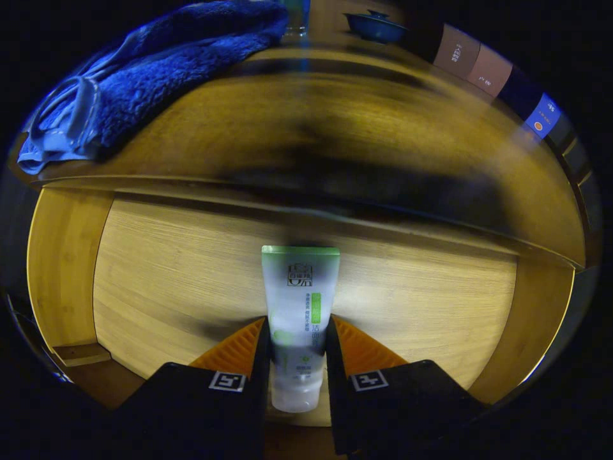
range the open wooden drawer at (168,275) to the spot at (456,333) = 26.4 cm
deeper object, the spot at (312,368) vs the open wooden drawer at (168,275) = the open wooden drawer at (168,275)
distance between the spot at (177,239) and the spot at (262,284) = 8.5 cm
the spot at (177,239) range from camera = 15.1 cm
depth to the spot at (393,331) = 13.5 cm
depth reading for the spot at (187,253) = 14.8 cm
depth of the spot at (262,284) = 14.4 cm
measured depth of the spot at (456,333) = 13.1 cm
